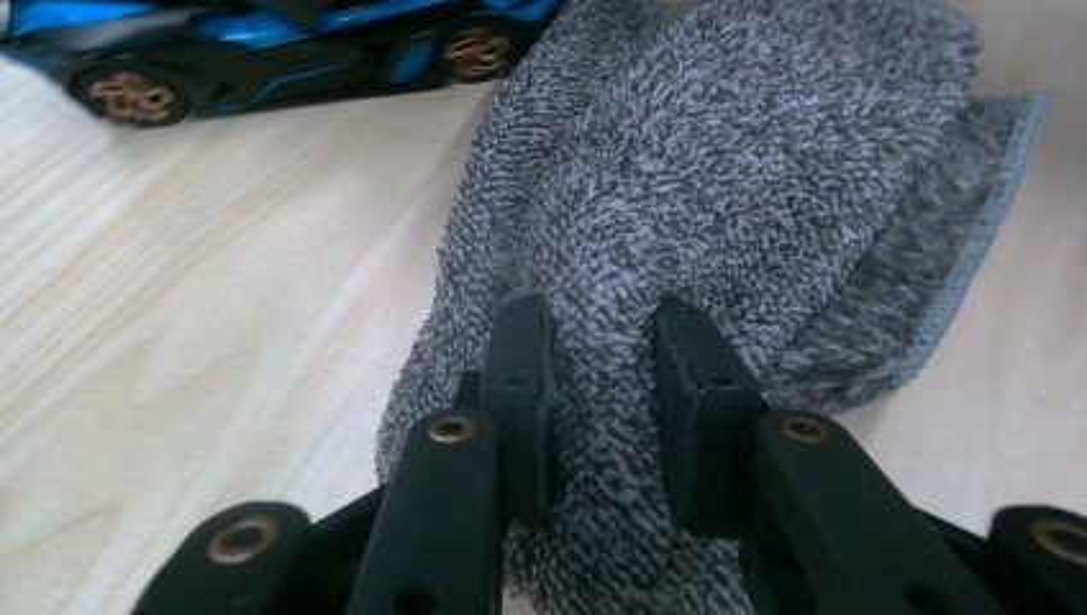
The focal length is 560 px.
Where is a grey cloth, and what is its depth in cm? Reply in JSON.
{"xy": [716, 193], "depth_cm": 9.4}
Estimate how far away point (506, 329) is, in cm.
8.5
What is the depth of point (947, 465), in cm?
13.2
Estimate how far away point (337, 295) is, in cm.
13.9
